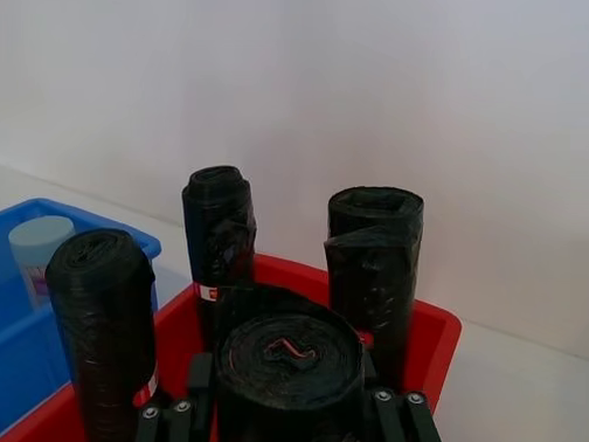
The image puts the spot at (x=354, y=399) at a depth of 13 centimeters.
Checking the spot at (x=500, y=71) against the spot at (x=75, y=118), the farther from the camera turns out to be the spot at (x=75, y=118).
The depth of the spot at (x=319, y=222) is 45 centimeters.
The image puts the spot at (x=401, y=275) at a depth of 23 centimeters.
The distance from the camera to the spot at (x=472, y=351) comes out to 38 centimeters.
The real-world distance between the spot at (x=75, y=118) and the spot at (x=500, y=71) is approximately 48 centimeters.
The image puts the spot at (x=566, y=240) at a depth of 34 centimeters.
